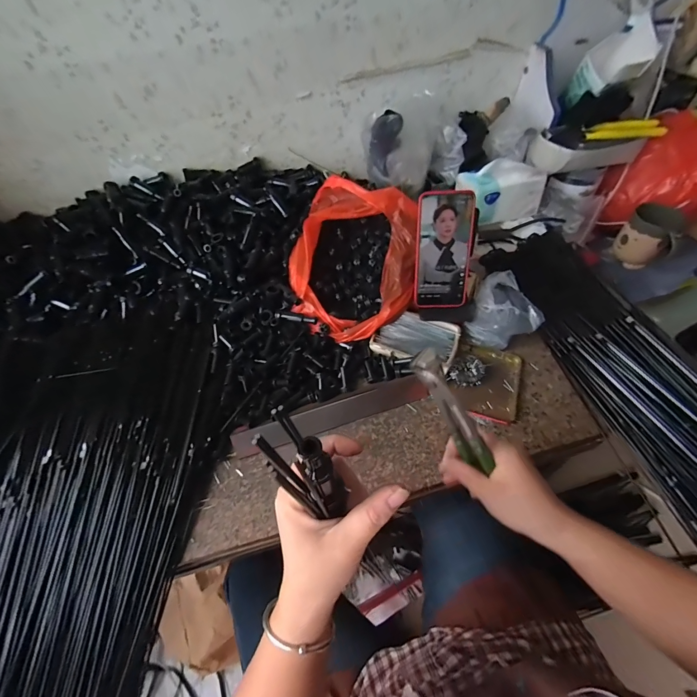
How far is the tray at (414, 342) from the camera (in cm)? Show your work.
Opposite edges: (372, 337), (453, 360)
Actual size across the view: about 13.3 cm
Size in pixels = sqrt((453 - 372)^2 + (360 - 337)^2) = 84 px
Focal length: about 330 px
Distance = focal length * actual size / size in pixels = 330 * 13.3 / 84 = 52.2 cm
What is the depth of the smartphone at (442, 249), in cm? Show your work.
Opposite edges: (448, 190), (444, 308)
Actual size across the view: about 17.3 cm
Size in pixels = sqrt((448 - 444)^2 + (308 - 190)^2) = 118 px
Distance = focal length * actual size / size in pixels = 330 * 17.3 / 118 = 48.4 cm
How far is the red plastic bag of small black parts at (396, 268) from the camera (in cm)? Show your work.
Opposite edges: (339, 175), (339, 342)
Actual size across the view: about 26.5 cm
Size in pixels = 342 - 175 = 167 px
Distance = focal length * actual size / size in pixels = 330 * 26.5 / 167 = 52.4 cm
